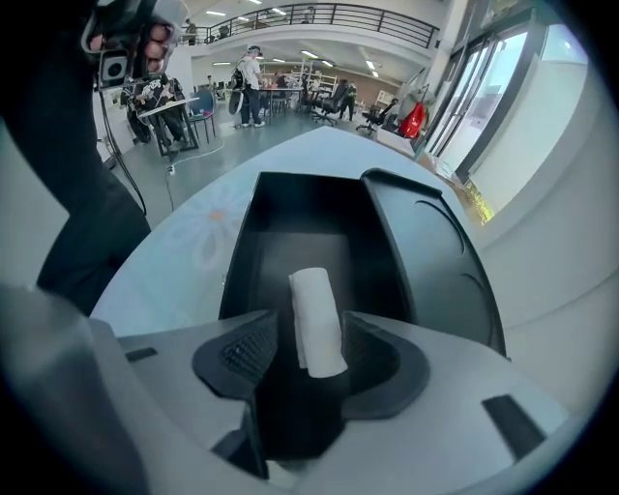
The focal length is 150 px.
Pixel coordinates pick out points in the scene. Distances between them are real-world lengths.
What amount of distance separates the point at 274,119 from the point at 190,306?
4.199 meters

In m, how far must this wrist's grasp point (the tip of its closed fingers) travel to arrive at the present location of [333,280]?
0.071

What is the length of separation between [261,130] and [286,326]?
133.30 inches

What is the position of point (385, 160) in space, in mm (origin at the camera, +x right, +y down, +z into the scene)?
(245, -266, 404)

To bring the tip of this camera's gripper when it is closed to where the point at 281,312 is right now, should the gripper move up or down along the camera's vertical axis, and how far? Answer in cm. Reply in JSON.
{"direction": "down", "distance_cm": 2.2}

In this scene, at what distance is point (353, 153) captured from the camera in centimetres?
38.6

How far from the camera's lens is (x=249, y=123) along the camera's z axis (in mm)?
2449

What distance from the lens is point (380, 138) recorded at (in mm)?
761

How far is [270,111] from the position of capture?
2.702 m

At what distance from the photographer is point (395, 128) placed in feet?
6.811

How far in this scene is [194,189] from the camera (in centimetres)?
134.7

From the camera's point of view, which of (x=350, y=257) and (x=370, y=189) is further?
(x=350, y=257)

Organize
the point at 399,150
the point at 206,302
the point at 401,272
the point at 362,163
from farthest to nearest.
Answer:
the point at 399,150 → the point at 362,163 → the point at 206,302 → the point at 401,272

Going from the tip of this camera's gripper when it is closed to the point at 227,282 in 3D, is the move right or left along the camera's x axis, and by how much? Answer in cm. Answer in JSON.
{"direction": "left", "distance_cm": 5.6}

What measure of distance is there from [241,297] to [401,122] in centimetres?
315.0

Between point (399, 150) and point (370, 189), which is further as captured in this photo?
point (399, 150)

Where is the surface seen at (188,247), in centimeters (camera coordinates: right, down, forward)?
(-16.1, 0.5, 16.0)

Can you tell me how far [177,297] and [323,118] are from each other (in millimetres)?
4448

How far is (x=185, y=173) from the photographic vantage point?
1470 mm

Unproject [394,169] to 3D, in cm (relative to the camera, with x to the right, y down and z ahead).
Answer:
(25.6, -22.3, 37.9)

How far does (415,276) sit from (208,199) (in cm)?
29.2

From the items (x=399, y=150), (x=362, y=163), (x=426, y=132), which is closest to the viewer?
(x=362, y=163)

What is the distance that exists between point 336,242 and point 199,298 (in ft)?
0.592

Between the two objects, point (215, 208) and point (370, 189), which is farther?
point (215, 208)

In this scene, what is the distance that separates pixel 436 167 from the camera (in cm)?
70.5

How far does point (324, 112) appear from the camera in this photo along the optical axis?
9.998ft

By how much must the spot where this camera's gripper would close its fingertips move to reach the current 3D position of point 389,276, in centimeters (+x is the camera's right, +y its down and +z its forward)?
(7.5, -2.5, 0.7)
